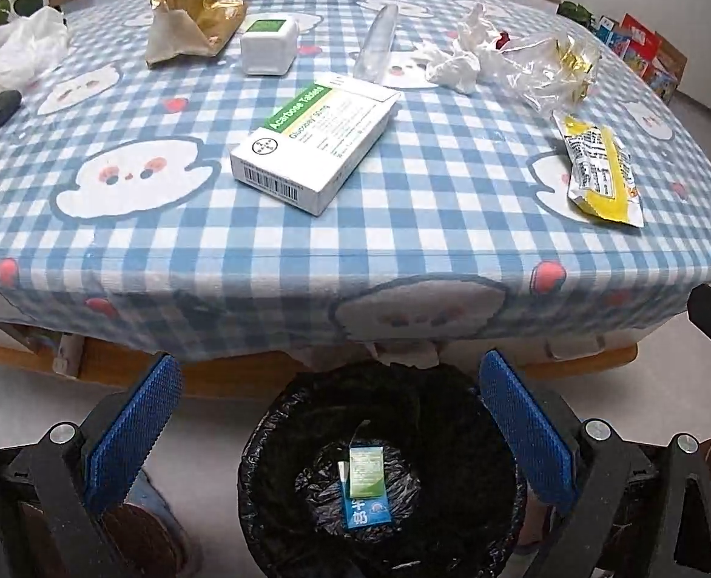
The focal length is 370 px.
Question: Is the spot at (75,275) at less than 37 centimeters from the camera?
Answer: Yes

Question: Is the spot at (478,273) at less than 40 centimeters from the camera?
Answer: Yes

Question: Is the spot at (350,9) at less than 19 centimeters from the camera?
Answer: No

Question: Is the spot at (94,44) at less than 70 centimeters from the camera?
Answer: Yes

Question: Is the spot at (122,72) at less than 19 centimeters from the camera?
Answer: No

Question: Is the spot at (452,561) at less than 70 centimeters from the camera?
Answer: Yes

